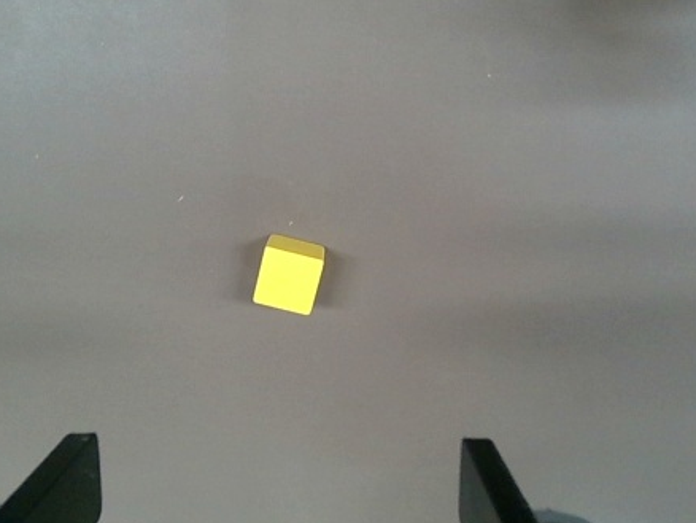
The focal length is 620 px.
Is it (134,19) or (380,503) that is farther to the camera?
(380,503)

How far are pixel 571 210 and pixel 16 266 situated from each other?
0.501m

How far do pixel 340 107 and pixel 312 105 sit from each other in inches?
0.96

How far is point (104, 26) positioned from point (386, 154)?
0.262 metres

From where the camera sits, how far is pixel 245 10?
0.496 metres

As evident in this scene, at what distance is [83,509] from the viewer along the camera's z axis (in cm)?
14.3

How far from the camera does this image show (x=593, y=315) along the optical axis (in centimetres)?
57.0

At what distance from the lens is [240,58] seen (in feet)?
1.659

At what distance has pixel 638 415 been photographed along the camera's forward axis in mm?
596

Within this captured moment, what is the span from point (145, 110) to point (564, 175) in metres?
0.367

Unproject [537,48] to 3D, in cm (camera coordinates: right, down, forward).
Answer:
(15.8, -17.8, 50.8)

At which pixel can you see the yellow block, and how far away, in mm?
(291,274), 508 mm

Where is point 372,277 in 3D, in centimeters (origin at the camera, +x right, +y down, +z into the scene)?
(2.2, 1.4, 55.7)

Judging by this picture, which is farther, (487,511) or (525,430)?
(525,430)

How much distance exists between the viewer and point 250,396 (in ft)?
1.923

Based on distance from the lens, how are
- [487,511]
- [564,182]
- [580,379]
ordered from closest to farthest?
[487,511]
[564,182]
[580,379]

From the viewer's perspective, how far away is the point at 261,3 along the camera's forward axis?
495mm

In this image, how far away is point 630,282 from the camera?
562 mm
